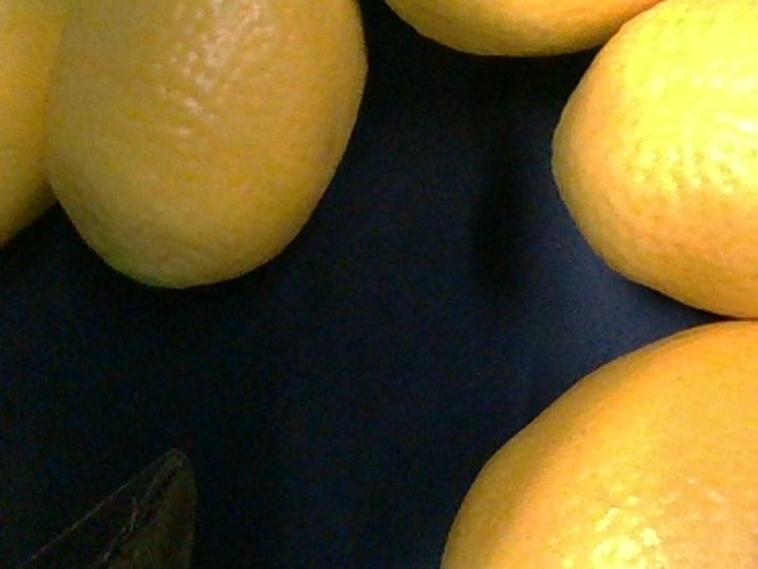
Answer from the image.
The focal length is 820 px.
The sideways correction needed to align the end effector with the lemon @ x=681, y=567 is 1.9 cm right.
